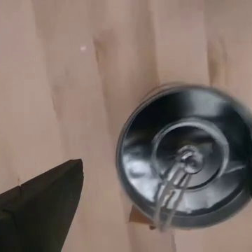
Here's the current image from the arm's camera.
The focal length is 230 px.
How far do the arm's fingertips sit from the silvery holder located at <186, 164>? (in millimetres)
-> 13 mm
